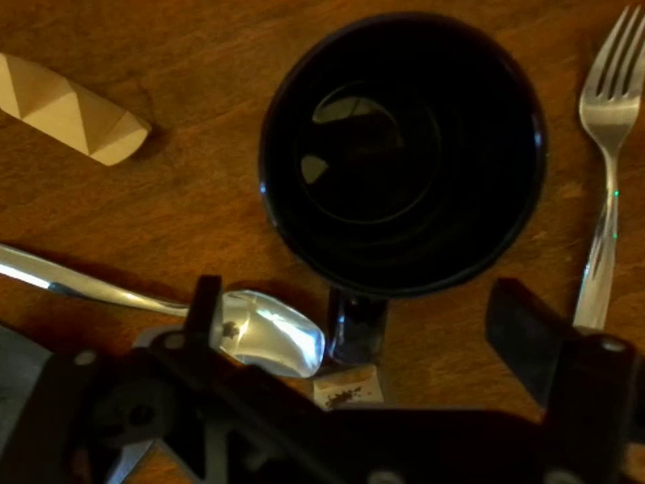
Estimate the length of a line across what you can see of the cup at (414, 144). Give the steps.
Real span ≈ 8.0 cm
Edges: (290, 248), (515, 62)
Apparent span = √((515 - 290)² + (248 - 62)²) = 292 px
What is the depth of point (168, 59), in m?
0.234
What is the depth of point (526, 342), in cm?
13.7
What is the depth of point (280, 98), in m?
0.142
